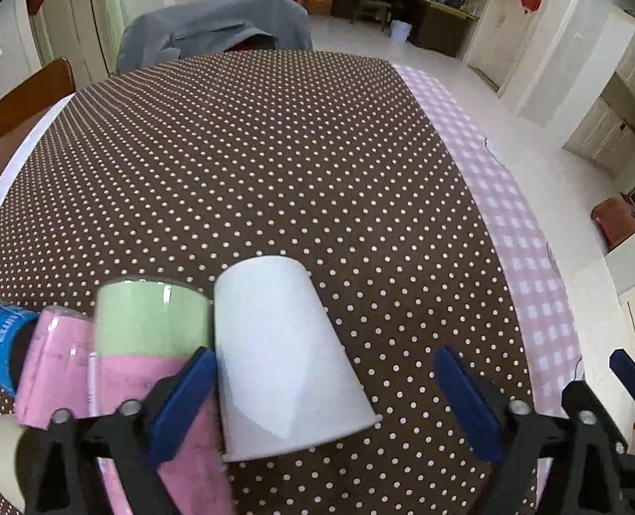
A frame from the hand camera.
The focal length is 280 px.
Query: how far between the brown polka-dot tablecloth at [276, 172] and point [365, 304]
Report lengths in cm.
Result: Somewhere around 12.6 centimetres.
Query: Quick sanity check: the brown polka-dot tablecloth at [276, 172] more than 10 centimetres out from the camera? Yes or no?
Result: Yes.
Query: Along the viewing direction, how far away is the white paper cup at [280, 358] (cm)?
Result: 10.6 centimetres.
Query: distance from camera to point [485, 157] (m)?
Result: Point [485, 157] sits about 0.277 metres away.
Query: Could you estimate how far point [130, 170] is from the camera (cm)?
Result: 21.2 centimetres, roughly.
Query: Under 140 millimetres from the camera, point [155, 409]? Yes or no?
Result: Yes.
